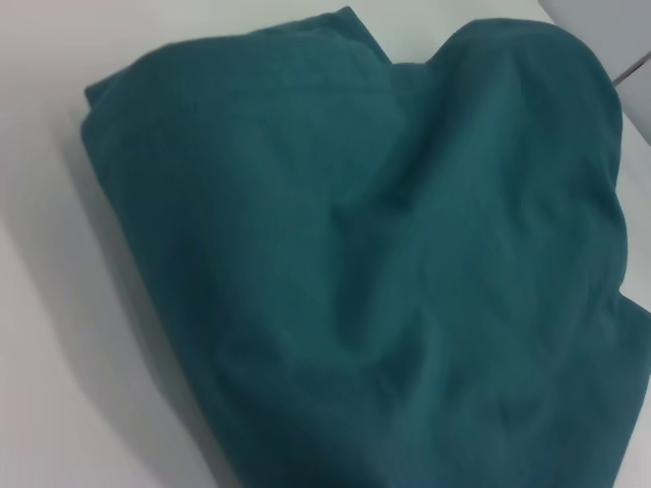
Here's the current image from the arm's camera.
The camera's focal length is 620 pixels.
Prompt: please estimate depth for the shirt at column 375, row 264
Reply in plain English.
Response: The picture puts the shirt at column 375, row 264 at a depth of 22.7 cm.

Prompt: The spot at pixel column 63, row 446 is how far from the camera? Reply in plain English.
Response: By my estimate, the spot at pixel column 63, row 446 is 17.2 cm from the camera.

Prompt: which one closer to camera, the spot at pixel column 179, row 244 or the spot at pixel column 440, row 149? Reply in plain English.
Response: Comparing the spot at pixel column 179, row 244 with the spot at pixel column 440, row 149, the nearer to the camera is the spot at pixel column 179, row 244.

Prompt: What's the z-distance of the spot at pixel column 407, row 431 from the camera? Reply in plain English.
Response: Seen from the camera, the spot at pixel column 407, row 431 lies at a depth of 20.6 cm.

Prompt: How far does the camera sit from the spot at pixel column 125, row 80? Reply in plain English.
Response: The estimated depth of the spot at pixel column 125, row 80 from the camera is 20.1 cm.

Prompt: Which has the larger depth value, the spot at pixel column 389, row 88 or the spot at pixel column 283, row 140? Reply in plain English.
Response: Of the spot at pixel column 389, row 88 and the spot at pixel column 283, row 140, the more distant from the viewpoint is the spot at pixel column 389, row 88.

